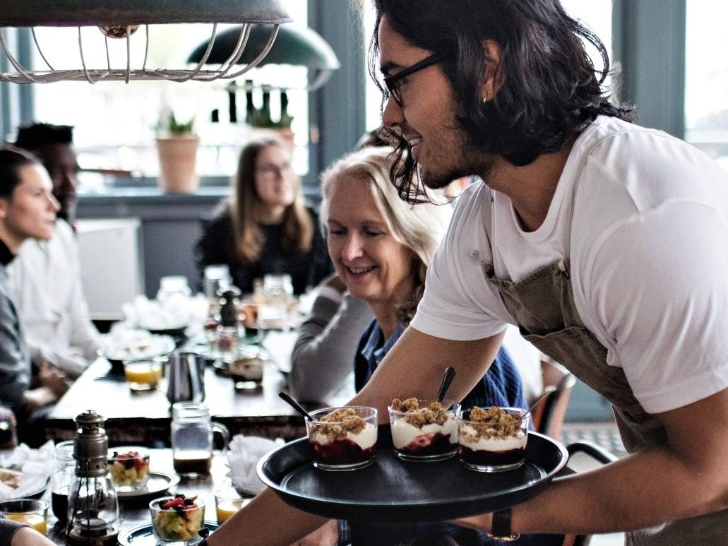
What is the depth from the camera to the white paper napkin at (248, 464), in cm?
227.1
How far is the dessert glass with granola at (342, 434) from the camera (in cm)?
155.3
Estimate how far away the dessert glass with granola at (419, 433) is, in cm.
158.2
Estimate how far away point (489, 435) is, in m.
1.525
